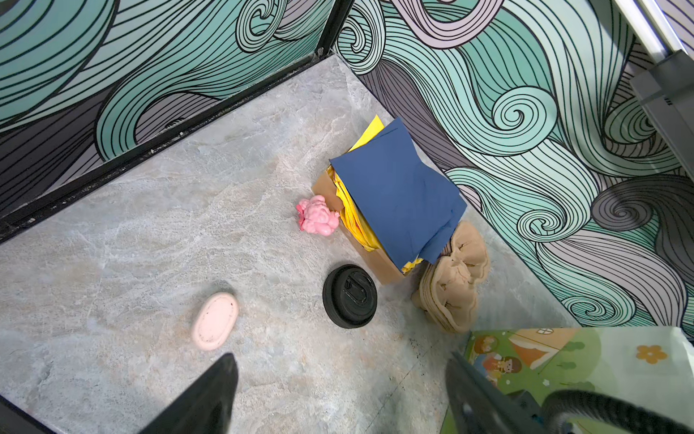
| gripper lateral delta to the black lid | right: 16 millimeters |
